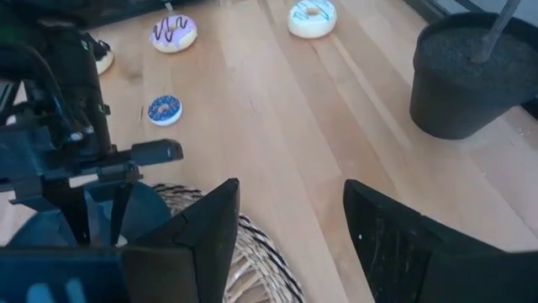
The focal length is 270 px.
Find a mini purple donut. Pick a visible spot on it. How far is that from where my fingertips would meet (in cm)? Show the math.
Where the fingertips would meet: pixel (295, 198), depth: about 10.9 cm
Mini purple donut: pixel (174, 34), depth: about 48.1 cm
Forward = object depth - fingertip depth = 48.1 - 10.9 = 37.2 cm
Right of the fingertips: about -17.8 cm
Down from the fingertips: about -22.7 cm
Distance = sqrt(forward^2 + right^2 + down^2) = sqrt(37.2^2 + (-17.8)^2 + (-22.7)^2) = 47.1 cm
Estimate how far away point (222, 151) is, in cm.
36.1
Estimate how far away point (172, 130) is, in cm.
39.2
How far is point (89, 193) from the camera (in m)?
0.238
